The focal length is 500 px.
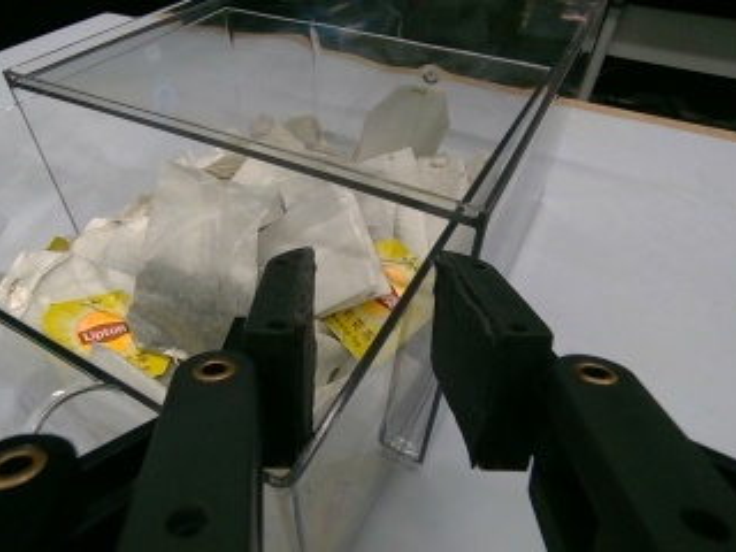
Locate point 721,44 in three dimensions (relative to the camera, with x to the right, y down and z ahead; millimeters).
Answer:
(964, -634, 1427)

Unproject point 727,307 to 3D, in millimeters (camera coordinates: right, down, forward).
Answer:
(168, 15, 244)

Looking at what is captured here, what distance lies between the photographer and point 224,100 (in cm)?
23.4

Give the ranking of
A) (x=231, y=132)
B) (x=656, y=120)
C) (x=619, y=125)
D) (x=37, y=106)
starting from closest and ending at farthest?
(x=37, y=106), (x=231, y=132), (x=619, y=125), (x=656, y=120)

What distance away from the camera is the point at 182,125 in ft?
0.42

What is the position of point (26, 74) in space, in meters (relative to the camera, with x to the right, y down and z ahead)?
(-0.107, -0.063, 0.149)

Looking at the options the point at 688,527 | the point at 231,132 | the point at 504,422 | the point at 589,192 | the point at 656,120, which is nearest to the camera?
the point at 688,527

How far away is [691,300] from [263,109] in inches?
9.18

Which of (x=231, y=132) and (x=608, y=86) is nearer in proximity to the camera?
(x=231, y=132)

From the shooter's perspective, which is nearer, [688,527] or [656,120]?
[688,527]

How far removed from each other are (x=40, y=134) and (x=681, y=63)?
5.777 ft

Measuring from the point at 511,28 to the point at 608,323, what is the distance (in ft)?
0.49

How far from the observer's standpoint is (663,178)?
12.69 inches

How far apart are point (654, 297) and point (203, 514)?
0.25 meters

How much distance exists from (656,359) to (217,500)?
0.725ft

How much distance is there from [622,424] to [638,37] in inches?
69.87

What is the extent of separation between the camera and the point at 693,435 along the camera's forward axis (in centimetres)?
19.5

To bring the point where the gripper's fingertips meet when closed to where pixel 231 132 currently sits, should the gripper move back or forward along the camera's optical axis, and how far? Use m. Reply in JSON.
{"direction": "forward", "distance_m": 0.133}

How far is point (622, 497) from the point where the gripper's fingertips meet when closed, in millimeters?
68

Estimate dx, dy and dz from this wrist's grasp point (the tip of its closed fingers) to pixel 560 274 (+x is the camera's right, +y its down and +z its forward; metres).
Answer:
(0.094, -0.007, 0.143)

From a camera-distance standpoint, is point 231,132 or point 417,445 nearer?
point 417,445

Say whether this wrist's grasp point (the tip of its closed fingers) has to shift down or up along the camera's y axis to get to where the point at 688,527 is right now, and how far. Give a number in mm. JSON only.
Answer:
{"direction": "down", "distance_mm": 17}

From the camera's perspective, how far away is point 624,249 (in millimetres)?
271

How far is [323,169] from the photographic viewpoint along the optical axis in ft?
0.34

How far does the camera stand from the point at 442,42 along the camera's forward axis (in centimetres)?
26.6

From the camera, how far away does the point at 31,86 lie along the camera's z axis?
14.6 centimetres

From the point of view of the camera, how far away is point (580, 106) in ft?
1.38
